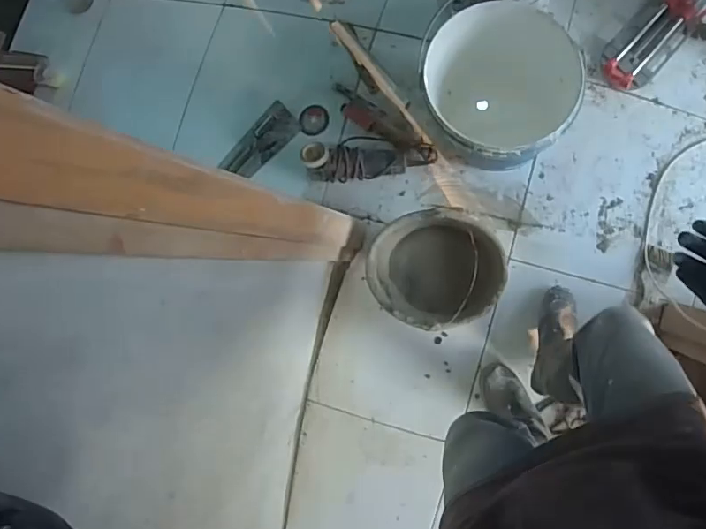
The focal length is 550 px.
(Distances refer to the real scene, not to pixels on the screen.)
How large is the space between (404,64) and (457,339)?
2.356ft

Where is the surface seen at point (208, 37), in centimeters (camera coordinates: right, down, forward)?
(-46.8, -66.9, 151.6)

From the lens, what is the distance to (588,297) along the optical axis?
122.1 cm

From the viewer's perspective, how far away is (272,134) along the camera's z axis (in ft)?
4.64

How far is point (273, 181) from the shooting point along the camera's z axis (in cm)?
145.7

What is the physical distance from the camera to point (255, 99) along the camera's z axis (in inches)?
56.93

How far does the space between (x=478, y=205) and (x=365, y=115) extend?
0.37m

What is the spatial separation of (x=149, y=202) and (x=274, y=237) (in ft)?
1.10

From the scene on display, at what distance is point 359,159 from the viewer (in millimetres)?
1321

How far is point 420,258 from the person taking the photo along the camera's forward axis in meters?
1.22

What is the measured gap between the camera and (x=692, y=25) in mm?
1131

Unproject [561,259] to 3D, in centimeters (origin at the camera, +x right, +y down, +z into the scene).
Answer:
(50.8, -0.9, 126.5)

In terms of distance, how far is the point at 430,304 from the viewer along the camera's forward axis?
50.00 inches

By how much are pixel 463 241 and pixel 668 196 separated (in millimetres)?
550

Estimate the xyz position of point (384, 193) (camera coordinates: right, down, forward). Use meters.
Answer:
(0.080, -0.181, 1.377)

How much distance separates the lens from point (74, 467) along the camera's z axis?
492 millimetres
